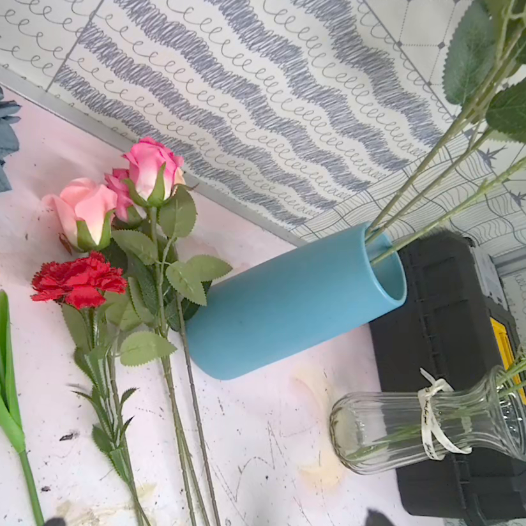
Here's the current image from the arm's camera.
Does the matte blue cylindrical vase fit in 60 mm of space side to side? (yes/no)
no
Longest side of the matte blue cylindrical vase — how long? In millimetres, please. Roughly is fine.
The longest visible dimension of the matte blue cylindrical vase is 218 mm.
